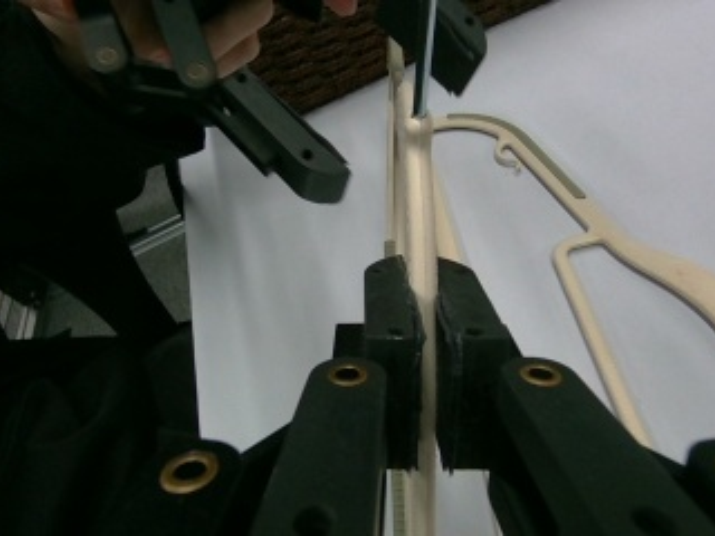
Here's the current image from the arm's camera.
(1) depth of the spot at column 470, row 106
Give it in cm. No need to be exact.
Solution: approximately 34 centimeters
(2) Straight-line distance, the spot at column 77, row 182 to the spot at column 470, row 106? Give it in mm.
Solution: approximately 261 millimeters
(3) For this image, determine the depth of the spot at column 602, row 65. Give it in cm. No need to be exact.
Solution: approximately 32 centimeters
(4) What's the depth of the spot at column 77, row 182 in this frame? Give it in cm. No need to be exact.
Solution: approximately 30 centimeters
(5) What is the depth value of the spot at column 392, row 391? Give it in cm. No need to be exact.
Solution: approximately 8 centimeters
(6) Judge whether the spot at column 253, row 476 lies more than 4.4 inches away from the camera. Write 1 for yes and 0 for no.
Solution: 0
